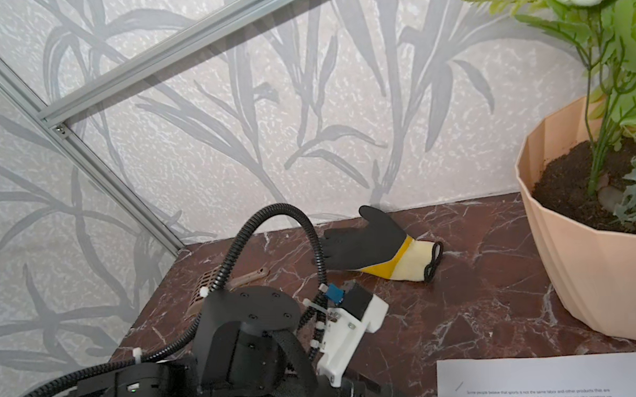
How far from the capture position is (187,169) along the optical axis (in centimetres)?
81.2

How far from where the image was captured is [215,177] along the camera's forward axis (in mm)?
801

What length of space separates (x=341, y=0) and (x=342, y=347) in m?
0.422

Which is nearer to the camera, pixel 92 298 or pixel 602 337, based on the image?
pixel 602 337

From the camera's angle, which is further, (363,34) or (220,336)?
(363,34)

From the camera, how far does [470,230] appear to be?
543 millimetres

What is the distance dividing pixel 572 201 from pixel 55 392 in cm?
48.3

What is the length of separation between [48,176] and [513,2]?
0.902 meters

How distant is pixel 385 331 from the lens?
490 millimetres

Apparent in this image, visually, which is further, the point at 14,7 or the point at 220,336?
the point at 14,7

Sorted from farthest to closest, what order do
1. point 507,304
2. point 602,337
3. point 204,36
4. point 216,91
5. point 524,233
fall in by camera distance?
point 216,91
point 204,36
point 524,233
point 507,304
point 602,337

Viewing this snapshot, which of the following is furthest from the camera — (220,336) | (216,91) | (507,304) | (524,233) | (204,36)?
(216,91)

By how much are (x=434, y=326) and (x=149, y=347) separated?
0.586 meters

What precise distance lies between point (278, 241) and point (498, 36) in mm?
536

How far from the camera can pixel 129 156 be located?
0.840m

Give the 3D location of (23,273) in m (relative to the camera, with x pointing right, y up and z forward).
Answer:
(-0.577, -0.142, 0.744)

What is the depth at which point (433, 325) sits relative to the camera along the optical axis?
0.460 m

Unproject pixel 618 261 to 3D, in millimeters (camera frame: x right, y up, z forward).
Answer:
(235, -46, 253)

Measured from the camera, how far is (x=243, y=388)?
0.843 ft

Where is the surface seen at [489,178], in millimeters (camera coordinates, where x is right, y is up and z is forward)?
(297, 31, 588)

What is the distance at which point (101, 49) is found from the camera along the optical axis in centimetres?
67.4

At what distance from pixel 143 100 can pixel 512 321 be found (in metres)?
0.723

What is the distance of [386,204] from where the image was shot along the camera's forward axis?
0.696 m
